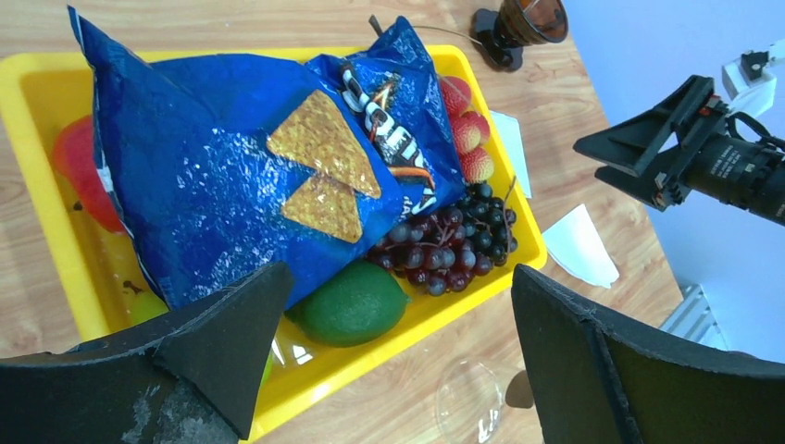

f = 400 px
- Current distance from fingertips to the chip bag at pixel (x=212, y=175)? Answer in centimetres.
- About 11.1 cm.
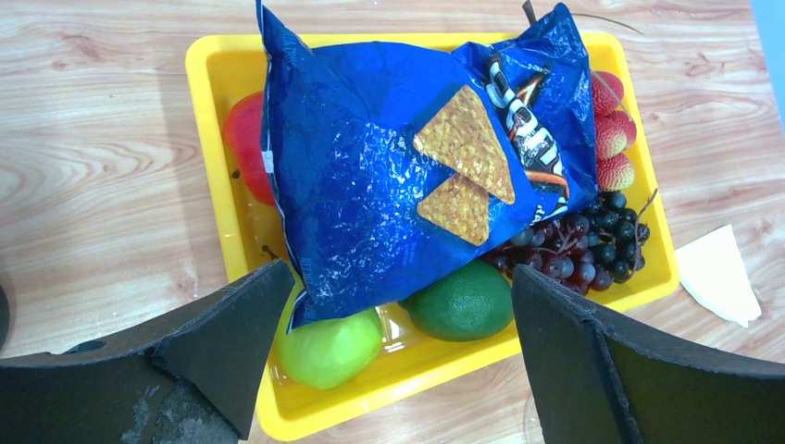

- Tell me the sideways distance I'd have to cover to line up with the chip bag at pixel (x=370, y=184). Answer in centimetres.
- Left: 1.4 cm.
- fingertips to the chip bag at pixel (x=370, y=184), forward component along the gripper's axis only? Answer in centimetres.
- About 6.6 cm.
